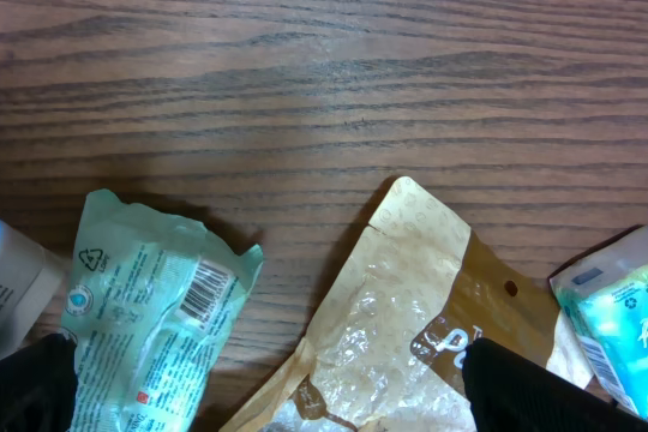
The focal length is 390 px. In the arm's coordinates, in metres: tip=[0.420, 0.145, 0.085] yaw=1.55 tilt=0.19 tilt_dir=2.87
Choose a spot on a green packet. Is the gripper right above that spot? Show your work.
Green packet: pixel (163, 282)
Where the gripper would land: (270, 242)
Offset right in the picture ~ -0.045 m
Offset up in the picture ~ -0.010 m
Picture right, in the arm's axes = (cos(yaw), sin(yaw)) = (cos(1.55), sin(1.55)) = (0.021, 1.000)
Picture up, in the arm's axes = (-sin(yaw), cos(yaw)) = (-1.000, 0.021)
Move = offset right * picture right + offset up * picture up = -0.045 * (0.021, 1.000) + (-0.010) * (-1.000, 0.021) = (0.009, -0.045) m
Target = tip + move = (0.420, 0.145) + (0.009, -0.045) = (0.429, 0.100) m
Length of the move = sqrt(0.009**2 + (-0.045)**2) = 0.046 m
Lined up (within 0.02 m)? 0.046 >= 0.02, so no
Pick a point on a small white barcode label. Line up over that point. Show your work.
Small white barcode label: pixel (211, 281)
Where the gripper would land: (270, 242)
Offset right in the picture ~ -0.025 m
Offset up in the picture ~ -0.011 m
Picture right, in the arm's axes = (cos(yaw), sin(yaw)) = (cos(1.55), sin(1.55)) = (0.021, 1.000)
Picture up, in the arm's axes = (-sin(yaw), cos(yaw)) = (-1.000, 0.021)
Move = offset right * picture right + offset up * picture up = -0.025 * (0.021, 1.000) + (-0.011) * (-1.000, 0.021) = (0.010, -0.025) m
Target = tip + move = (0.420, 0.145) + (0.010, -0.025) = (0.430, 0.120) m
Length of the move = sqrt(0.010**2 + (-0.025)**2) = 0.027 m
Lined up before the move (within 0.02 m)? 0.027 >= 0.02, so no
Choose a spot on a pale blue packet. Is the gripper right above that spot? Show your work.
Pale blue packet: pixel (609, 288)
Where the gripper would land: (270, 242)
Offset right in the picture ~ 0.144 m
Offset up in the picture ~ -0.013 m
Picture right, in the arm's axes = (cos(yaw), sin(yaw)) = (cos(1.55), sin(1.55)) = (0.021, 1.000)
Picture up, in the arm's axes = (-sin(yaw), cos(yaw)) = (-1.000, 0.021)
Move = offset right * picture right + offset up * picture up = 0.144 * (0.021, 1.000) + (-0.013) * (-1.000, 0.021) = (0.016, 0.144) m
Target = tip + move = (0.420, 0.145) + (0.016, 0.144) = (0.436, 0.289) m
Length of the move = sqrt(0.016**2 + 0.144**2) = 0.145 m
Lined up (within 0.02 m)? 0.145 >= 0.02, so no
